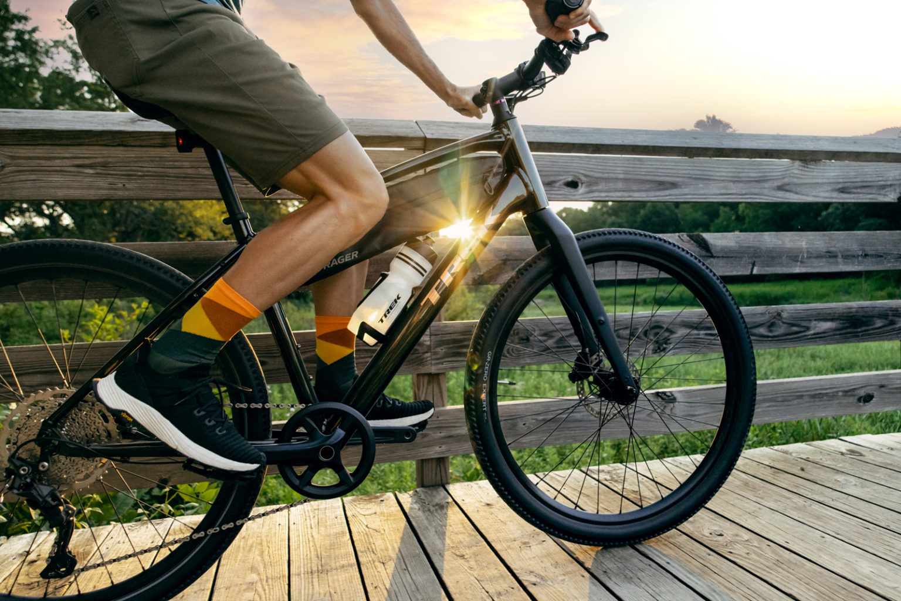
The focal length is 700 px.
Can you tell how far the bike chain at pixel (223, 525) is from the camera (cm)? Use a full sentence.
From where the picture was taken, the bike chain at pixel (223, 525) is about 133.6 centimetres away.
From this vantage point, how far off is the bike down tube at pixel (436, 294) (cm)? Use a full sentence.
The bike down tube at pixel (436, 294) is at a depth of 140.6 centimetres.
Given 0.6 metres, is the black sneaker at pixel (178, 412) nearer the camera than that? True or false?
false
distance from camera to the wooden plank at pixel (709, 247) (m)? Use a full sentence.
In this image, the depth of the wooden plank at pixel (709, 247) is roughly 2.075 metres.
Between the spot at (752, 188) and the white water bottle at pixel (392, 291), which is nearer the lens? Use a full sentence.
Comparing the white water bottle at pixel (392, 291) and the spot at (752, 188), the smaller distance from the camera belongs to the white water bottle at pixel (392, 291).
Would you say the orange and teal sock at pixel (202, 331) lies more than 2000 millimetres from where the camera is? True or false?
false
